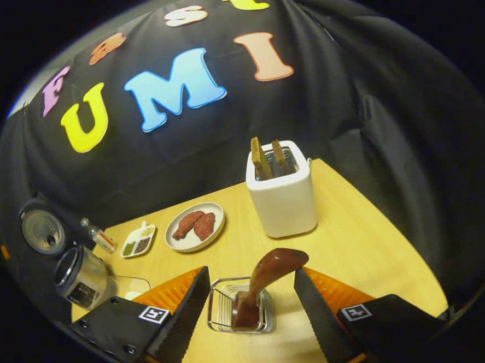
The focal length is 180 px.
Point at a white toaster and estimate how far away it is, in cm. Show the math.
Location: (283, 198)
Edges: (250, 195), (311, 182)
Size in pixels = √((311 - 250)² + (195 - 182)²) = 62 px
Physical size ≈ 10.5 cm
Depth = focal length × physical size / size in pixels = 180 × 10.5 / 62 = 30.5 cm
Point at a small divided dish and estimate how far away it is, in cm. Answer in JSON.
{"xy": [137, 240], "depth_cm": 51.0}
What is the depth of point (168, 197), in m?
0.71
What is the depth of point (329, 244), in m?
0.30
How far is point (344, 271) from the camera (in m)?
0.24
